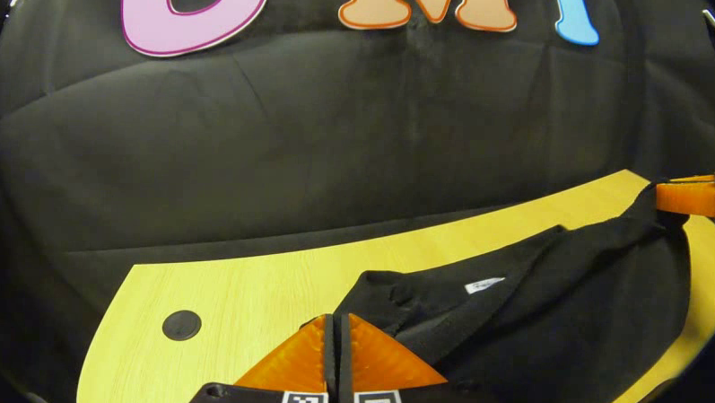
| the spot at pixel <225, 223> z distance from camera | 414 mm. |
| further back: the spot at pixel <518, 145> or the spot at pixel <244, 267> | The spot at pixel <518, 145>. |
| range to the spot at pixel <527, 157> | 469 mm. |
